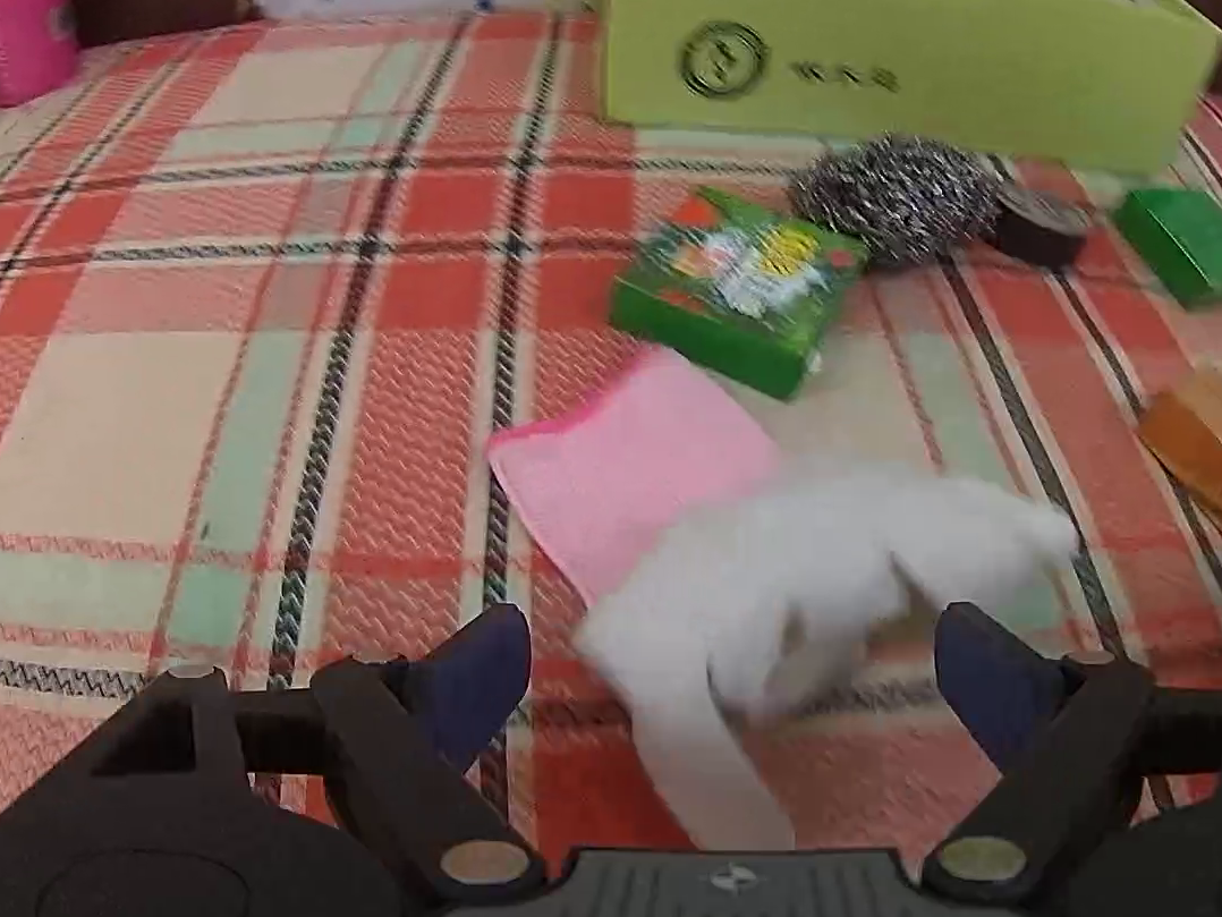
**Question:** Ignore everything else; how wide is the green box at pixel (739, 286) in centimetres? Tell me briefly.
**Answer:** Maybe 6.2 centimetres.

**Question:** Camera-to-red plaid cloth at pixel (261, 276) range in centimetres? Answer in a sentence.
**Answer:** That's 24.7 centimetres.

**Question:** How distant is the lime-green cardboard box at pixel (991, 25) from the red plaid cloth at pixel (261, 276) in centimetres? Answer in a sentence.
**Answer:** I'd say 29.2 centimetres.

